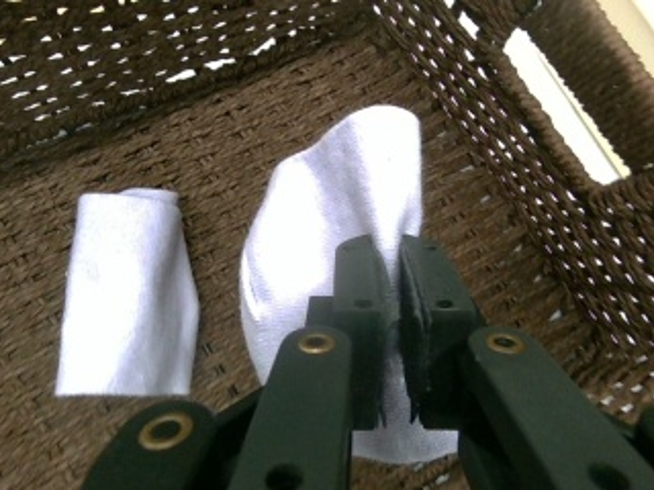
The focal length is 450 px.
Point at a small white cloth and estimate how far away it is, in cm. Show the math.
Pixel: (131, 307)
Edges: (66, 288), (196, 301)
Apparent size = sqrt((196 - 66)^2 + (301 - 288)^2) = 131 px
True size: about 5.5 cm
Distance = focal length * true size / apparent size = 450 * 5.5 / 131 = 18.9 cm
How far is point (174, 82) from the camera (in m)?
0.243
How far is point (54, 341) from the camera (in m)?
0.209
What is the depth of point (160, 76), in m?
0.236
